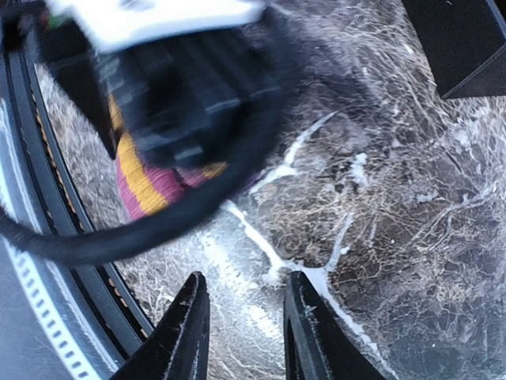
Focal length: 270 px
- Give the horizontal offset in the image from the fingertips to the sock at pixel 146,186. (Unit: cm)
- Left 5.3 centimetres
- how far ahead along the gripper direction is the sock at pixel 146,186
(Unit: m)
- 0.061 metres
